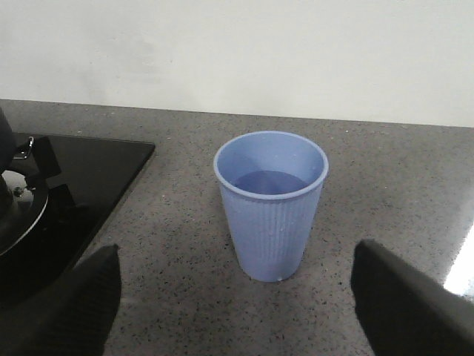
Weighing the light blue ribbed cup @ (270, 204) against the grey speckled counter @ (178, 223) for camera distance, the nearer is the light blue ribbed cup.
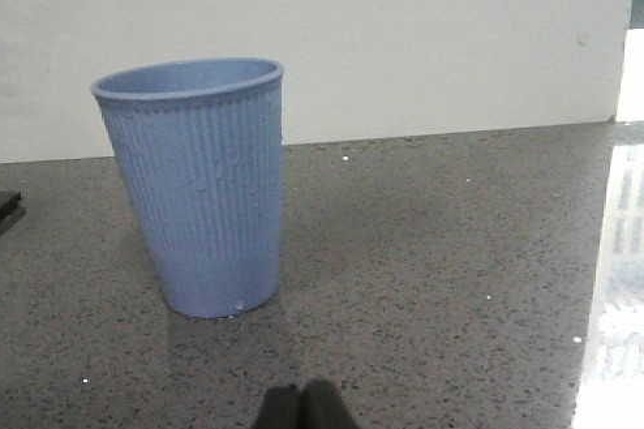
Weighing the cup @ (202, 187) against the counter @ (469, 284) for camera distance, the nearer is the cup.
